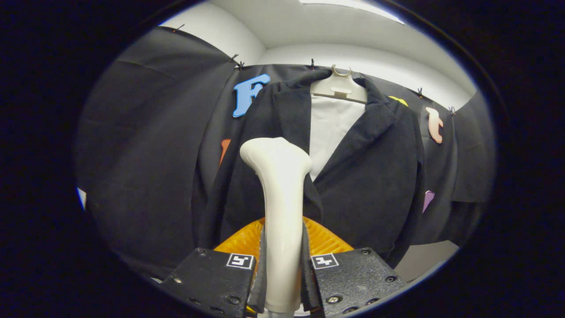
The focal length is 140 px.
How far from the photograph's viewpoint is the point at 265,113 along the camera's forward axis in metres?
0.275

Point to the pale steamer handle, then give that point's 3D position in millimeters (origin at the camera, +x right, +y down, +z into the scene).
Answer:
(280, 212), at (-5, 48, 107)

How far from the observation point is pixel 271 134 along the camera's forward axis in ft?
0.841

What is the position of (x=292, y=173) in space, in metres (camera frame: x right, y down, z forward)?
(0.005, 0.013, 0.131)

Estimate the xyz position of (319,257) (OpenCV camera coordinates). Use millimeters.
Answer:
(19, 63, 61)

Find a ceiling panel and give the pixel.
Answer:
(353,5)

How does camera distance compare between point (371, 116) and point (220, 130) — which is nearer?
point (371, 116)

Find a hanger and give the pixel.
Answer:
(339, 88)

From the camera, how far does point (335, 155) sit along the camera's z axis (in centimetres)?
23.4

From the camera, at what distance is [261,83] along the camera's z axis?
0.818 m

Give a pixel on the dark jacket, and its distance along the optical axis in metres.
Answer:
[375, 176], 0.211 metres

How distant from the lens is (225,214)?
252 millimetres

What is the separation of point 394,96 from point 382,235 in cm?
90.6

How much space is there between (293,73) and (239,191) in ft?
3.247

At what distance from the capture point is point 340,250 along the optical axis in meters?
0.071

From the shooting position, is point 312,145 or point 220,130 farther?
point 220,130

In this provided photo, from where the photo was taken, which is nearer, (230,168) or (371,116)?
(371,116)

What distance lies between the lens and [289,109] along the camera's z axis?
252 millimetres

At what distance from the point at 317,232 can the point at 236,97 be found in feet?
3.345

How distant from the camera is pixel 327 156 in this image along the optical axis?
0.241 meters

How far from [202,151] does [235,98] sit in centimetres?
47.3
